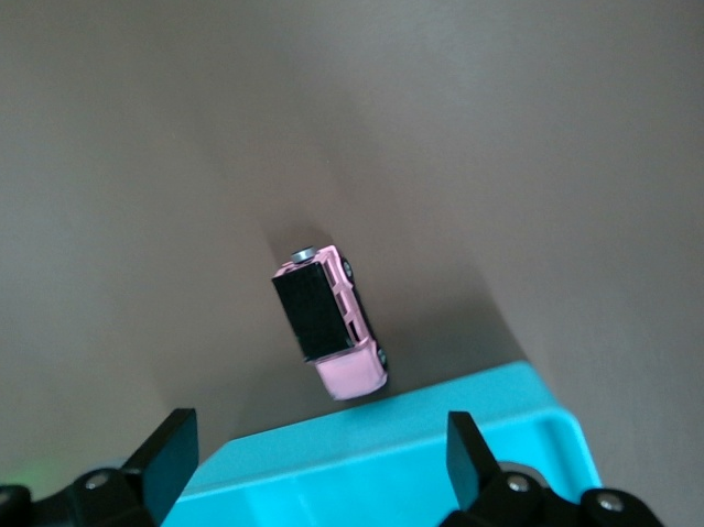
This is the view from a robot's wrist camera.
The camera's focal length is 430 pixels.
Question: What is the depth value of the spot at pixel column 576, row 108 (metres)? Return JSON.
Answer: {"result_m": 0.311}

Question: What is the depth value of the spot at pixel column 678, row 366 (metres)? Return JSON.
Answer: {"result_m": 0.325}

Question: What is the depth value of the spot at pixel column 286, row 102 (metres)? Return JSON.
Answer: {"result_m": 0.355}

